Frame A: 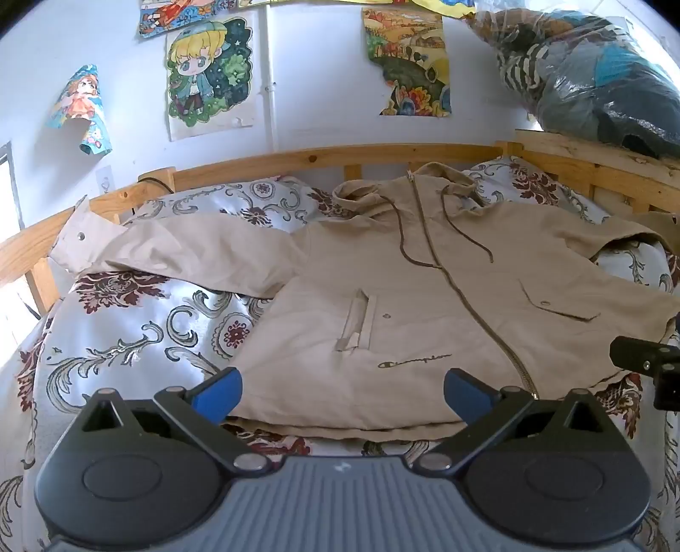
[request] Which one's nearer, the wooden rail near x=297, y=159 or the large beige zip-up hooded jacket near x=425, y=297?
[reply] large beige zip-up hooded jacket
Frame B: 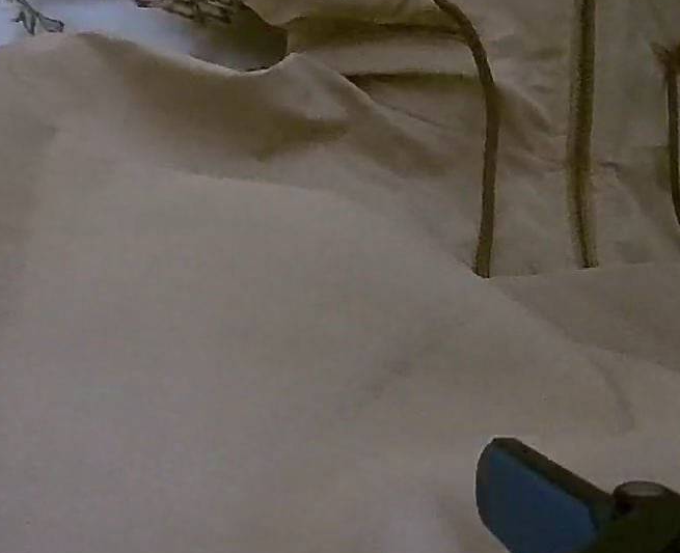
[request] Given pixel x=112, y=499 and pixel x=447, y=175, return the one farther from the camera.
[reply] pixel x=447, y=175
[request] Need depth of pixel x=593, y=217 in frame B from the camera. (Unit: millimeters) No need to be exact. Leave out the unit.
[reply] 330
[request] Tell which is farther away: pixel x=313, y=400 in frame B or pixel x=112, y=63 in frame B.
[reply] pixel x=112, y=63 in frame B
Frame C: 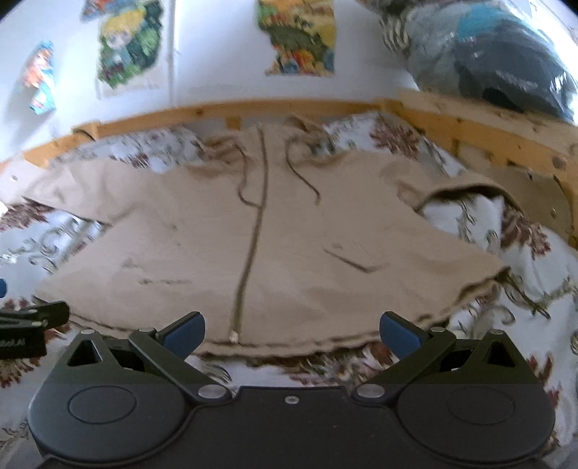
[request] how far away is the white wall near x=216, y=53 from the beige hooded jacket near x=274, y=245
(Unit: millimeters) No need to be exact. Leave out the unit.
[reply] 731
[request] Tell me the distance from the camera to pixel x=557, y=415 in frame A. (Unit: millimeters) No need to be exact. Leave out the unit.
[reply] 67
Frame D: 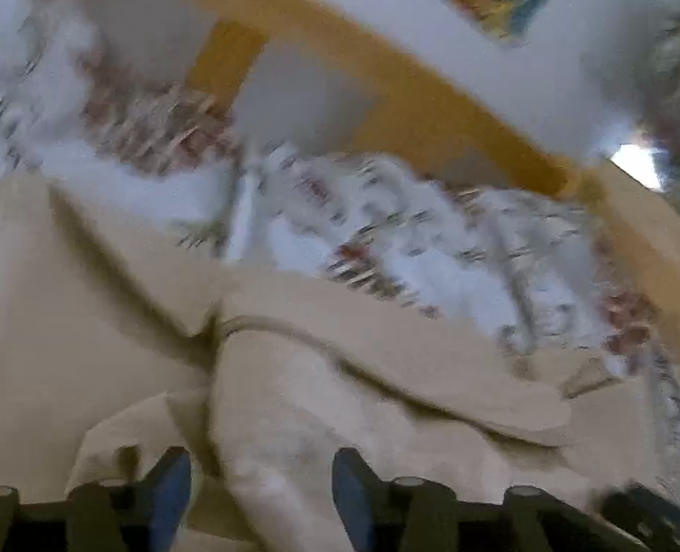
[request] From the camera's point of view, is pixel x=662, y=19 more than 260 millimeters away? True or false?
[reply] True
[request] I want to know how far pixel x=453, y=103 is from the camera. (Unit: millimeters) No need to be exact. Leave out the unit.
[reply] 555
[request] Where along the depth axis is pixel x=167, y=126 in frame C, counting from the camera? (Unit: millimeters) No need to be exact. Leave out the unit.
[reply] 728
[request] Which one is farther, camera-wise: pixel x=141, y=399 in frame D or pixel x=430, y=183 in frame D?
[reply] pixel x=430, y=183 in frame D
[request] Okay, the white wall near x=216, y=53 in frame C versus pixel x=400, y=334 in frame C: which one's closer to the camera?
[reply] pixel x=400, y=334 in frame C
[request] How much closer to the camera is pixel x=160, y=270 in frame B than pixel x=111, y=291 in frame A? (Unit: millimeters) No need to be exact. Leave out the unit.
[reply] 97
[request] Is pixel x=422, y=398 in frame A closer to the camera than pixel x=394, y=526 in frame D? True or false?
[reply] False
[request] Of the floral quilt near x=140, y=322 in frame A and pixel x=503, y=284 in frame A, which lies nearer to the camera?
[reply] floral quilt near x=140, y=322 in frame A
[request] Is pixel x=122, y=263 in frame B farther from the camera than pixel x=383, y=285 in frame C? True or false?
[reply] False
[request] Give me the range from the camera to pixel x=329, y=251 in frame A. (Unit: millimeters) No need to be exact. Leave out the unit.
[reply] 596
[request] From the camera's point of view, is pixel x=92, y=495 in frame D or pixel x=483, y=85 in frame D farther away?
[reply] pixel x=483, y=85 in frame D
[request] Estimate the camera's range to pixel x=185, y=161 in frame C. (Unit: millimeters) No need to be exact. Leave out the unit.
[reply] 698
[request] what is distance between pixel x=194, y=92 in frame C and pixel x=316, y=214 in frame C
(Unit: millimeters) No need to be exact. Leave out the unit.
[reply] 641
